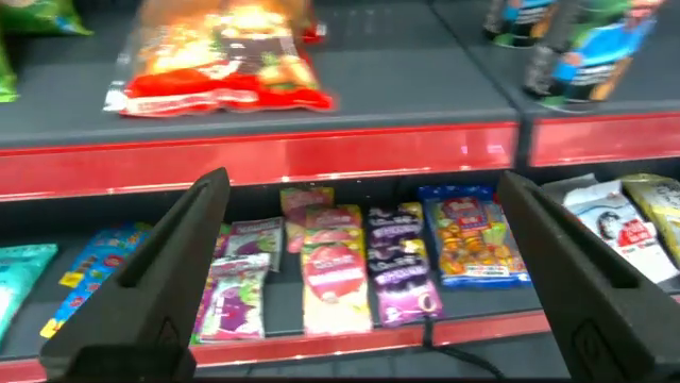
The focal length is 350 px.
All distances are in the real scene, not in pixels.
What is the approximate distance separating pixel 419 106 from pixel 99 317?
0.937ft

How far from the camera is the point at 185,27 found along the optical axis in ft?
0.951

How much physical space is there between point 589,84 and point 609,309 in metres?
0.275

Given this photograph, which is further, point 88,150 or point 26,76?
point 26,76

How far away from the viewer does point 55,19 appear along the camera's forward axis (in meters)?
0.404

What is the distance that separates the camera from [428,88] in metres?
0.330

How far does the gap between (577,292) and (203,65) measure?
292mm

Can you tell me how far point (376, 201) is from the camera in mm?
760

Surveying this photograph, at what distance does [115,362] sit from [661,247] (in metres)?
0.944

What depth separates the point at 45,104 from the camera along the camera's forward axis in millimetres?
314

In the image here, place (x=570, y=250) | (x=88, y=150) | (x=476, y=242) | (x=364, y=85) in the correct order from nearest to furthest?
(x=570, y=250) → (x=88, y=150) → (x=364, y=85) → (x=476, y=242)

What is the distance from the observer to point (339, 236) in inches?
26.59

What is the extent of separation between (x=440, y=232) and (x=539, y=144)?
1.297ft

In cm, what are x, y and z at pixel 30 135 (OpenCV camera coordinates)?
(-24.4, -5.2, 27.9)

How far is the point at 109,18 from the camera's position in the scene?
1.482ft

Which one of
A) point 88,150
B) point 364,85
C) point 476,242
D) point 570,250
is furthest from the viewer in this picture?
point 476,242

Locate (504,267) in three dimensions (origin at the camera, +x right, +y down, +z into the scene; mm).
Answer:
(299, 121, 637)

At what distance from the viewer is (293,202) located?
2.455 ft

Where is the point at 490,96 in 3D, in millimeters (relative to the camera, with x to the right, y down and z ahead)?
(138, -95, 321)

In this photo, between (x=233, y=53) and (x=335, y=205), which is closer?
(x=233, y=53)

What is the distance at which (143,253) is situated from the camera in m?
0.085

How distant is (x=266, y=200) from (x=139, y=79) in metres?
0.476

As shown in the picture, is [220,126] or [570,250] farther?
[220,126]
